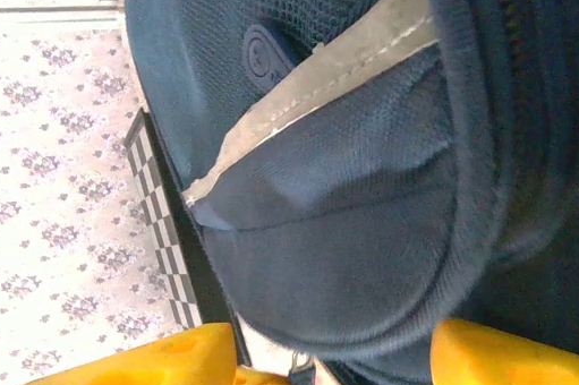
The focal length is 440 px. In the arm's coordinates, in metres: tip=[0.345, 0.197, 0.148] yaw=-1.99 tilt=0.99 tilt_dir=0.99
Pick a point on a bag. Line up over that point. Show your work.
Bag: at (471, 156)
Spot straight below the gripper: (349, 335)
Error right in the picture ≈ 0.028 m
Error up in the picture ≈ 0.045 m
Picture right, in the arm's axes = (cos(yaw), sin(yaw)) = (cos(-1.99), sin(-1.99)) = (-0.407, -0.913)
Picture up, in the arm's axes = (-sin(yaw), cos(yaw)) = (0.913, -0.407)
Move = error right * picture right + error up * picture up = 0.028 * (-0.407, -0.913) + 0.045 * (0.913, -0.407) = (0.030, -0.044) m
Goal = tip + move = (0.345, 0.197) + (0.030, -0.044) = (0.375, 0.153) m
Length of the move = sqrt(0.030^2 + (-0.044)^2) = 0.053 m
Already lined up (within 0.02 m)? 0.053 >= 0.02, so no
